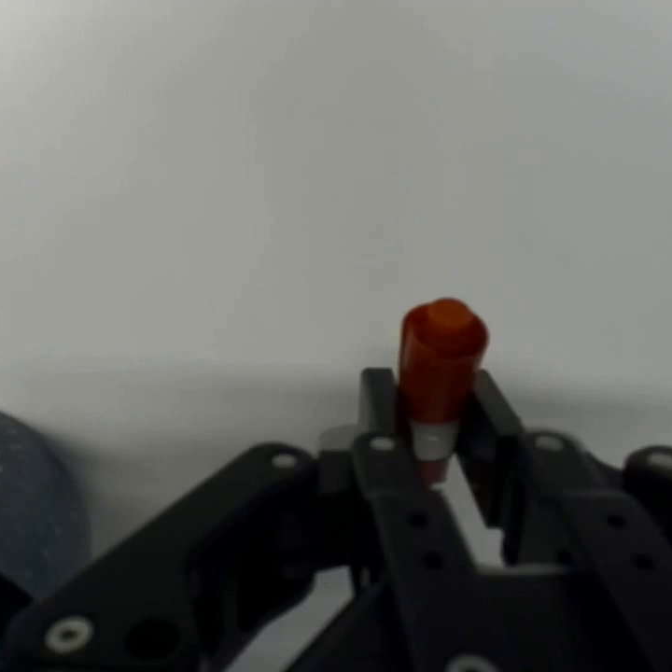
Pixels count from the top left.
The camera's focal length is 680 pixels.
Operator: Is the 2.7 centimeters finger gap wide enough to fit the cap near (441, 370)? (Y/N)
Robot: Y
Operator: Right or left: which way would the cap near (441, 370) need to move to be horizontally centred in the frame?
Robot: left
